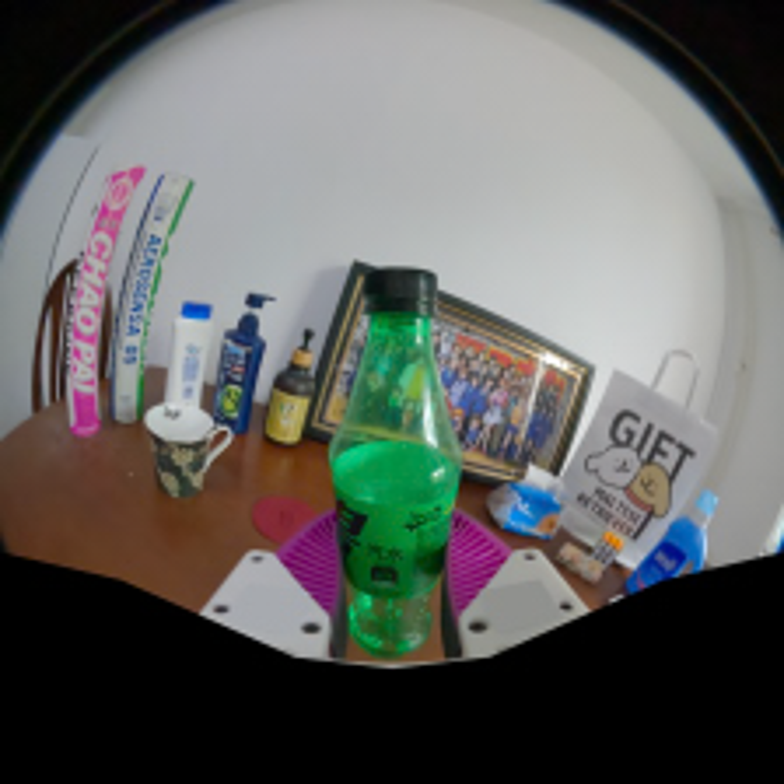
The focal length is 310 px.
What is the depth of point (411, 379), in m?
0.10
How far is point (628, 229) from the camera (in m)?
0.61
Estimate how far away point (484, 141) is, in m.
0.53
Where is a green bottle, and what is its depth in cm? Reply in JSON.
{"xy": [397, 460], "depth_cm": 9.6}
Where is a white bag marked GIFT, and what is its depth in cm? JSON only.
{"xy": [642, 453], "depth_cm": 45.0}
